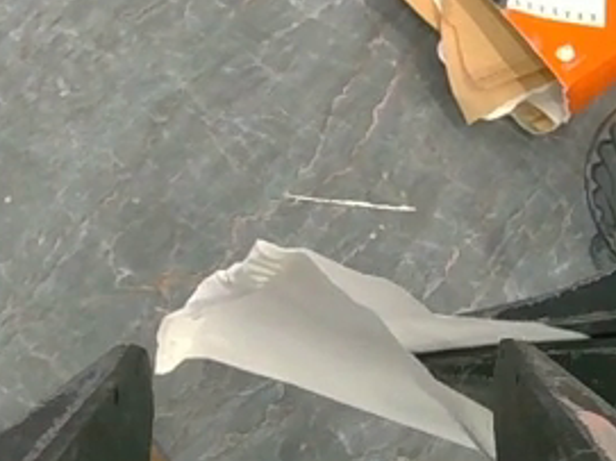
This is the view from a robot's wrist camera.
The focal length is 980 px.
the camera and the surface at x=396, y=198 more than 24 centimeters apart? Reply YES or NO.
YES
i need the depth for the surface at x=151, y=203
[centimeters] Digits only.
50.1
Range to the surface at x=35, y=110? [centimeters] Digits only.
50.9
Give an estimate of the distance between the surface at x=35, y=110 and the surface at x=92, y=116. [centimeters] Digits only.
2.9
